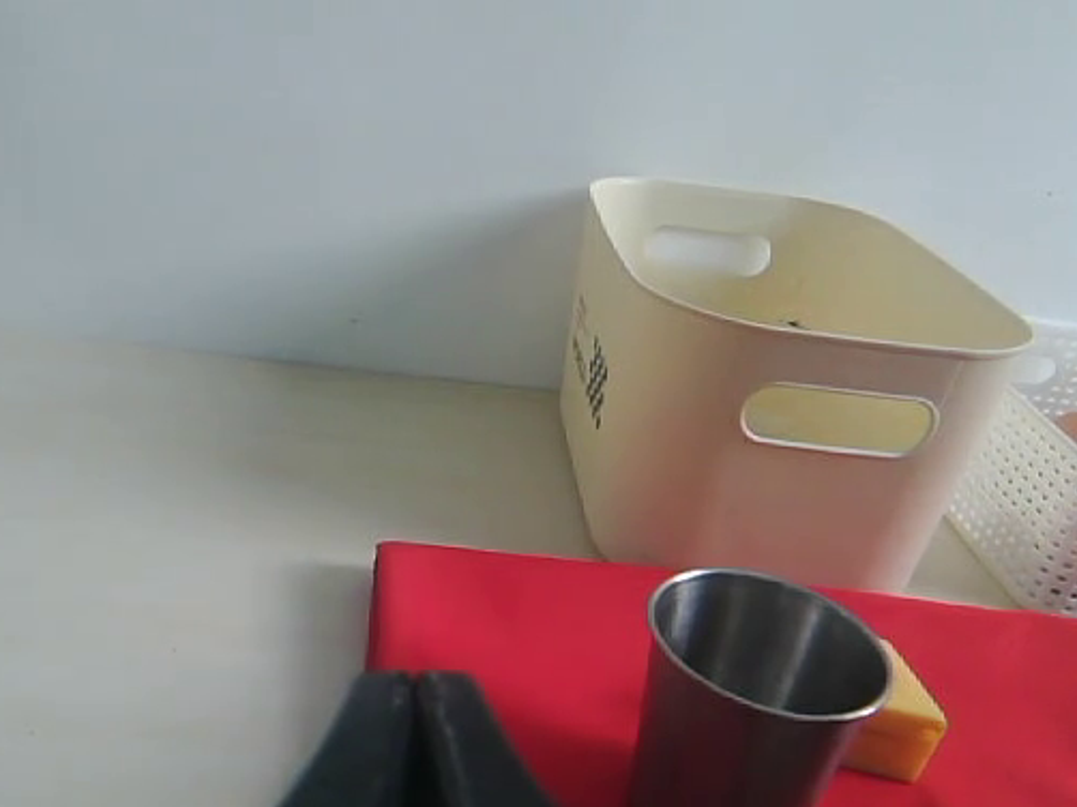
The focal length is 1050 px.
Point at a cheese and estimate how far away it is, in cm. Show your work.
Location: (900, 724)
Endpoints: (885, 777), (915, 674)
Apparent span = √((915 - 885)² + (777 - 674)²) = 107 px
True span ≈ 4.0 cm
Distance = focal length · true span / apparent span = 1050 · 4.0 / 107 = 39.3 cm
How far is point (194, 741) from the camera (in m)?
0.40
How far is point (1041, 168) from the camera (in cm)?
62.2
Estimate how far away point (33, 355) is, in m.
0.67
